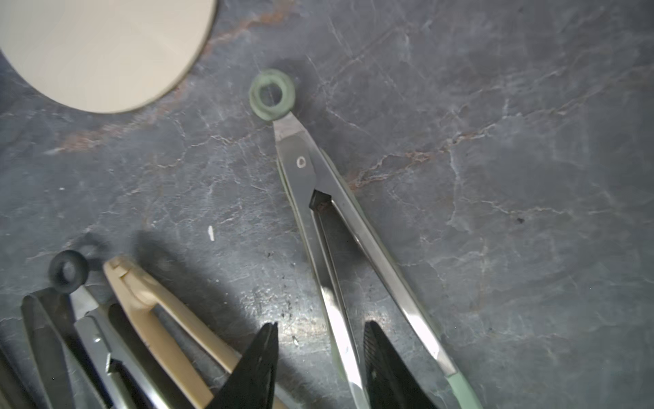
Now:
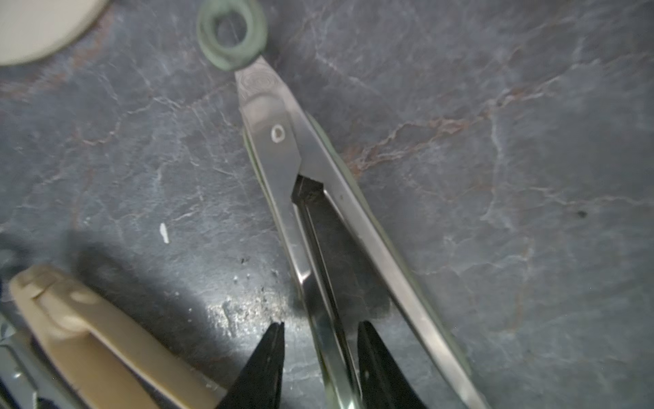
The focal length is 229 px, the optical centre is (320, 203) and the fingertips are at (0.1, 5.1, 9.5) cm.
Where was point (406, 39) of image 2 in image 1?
[388, 98]
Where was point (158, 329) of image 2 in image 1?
[200, 310]
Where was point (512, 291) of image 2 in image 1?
[474, 280]
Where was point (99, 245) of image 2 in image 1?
[161, 242]
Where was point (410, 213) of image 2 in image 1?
[394, 219]
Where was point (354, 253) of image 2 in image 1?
[353, 250]
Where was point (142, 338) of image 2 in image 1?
[191, 314]
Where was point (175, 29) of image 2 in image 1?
[229, 90]
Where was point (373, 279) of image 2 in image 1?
[368, 269]
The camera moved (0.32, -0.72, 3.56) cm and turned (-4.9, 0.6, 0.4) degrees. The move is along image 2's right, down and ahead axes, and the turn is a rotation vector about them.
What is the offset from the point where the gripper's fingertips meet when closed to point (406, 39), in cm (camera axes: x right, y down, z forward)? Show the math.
Same point in image 1: (388, 98)
Lens distortion: small
With the camera's turn undone = (388, 98) rotated by (4.9, -0.6, -0.4) degrees = (388, 73)
Parallax in y = 73 − 39 = 34 px
Pixels from centre = 73 − 203 = -130 px
Depth = (focal length × move down − pixels from centre × move ahead) / parallax = (229 × (-0.72) − (-130) × 3.56) / 34 = (-164.88 − (-462.8)) / 34 = 297.92 / 34 = 8.8 cm
Right of the camera ≈ 3.3 cm
Down from the camera ≈ -5.9 cm
From the fingertips = (right, down, depth) − fingertips = (3.3, -5.9, 8.8) − (0.1, 5.1, 9.5) = (3.2, -11.0, -0.7) cm
Between the fingers? no
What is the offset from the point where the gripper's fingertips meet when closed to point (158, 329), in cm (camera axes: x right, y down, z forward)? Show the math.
Same point in image 1: (200, 310)
Lens distortion: small
With the camera's turn undone = (200, 310) rotated by (4.9, -0.6, -0.4) degrees = (202, 288)
Parallax in x = 202 − 158 = 44 px
Pixels from centre = 202 − 320 = -118 px
Depth = (focal length × move right − pixels from centre × move ahead) / parallax = (229 × 0.32 − (-118) × 3.56) / 44 = (73.28 − (-420.08)) / 44 = 493.36 / 44 = 11.2 cm
Right of the camera ≈ -7.9 cm
Down from the camera ≈ 5.8 cm
From the fingertips = (right, down, depth) − fingertips = (-7.9, 5.8, 11.2) − (0.1, 5.1, 9.5) = (-8.0, 0.7, 1.7) cm
Between the fingers? no
